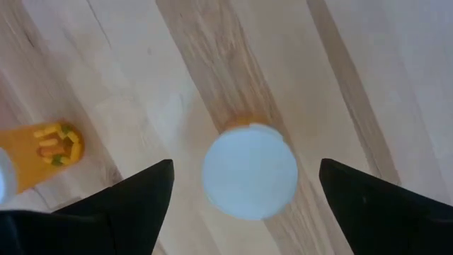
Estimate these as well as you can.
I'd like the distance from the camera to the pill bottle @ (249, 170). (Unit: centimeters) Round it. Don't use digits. ten centimetres
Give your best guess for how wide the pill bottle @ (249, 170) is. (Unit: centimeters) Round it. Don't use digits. four centimetres
